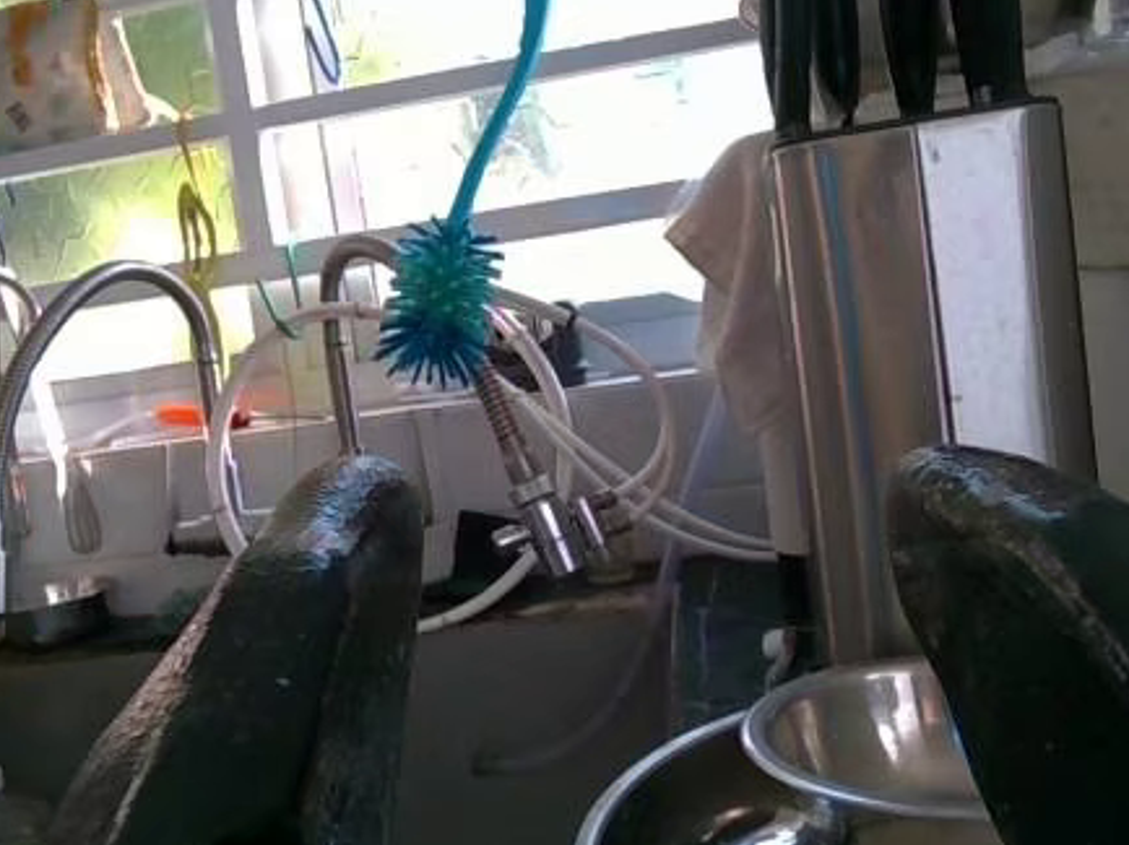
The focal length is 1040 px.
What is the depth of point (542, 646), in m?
0.655
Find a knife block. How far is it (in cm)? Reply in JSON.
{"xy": [919, 232], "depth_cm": 37.4}
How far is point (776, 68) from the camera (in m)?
0.435
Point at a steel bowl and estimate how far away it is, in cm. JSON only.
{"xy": [862, 737], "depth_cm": 32.7}
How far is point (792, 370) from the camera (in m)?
0.422
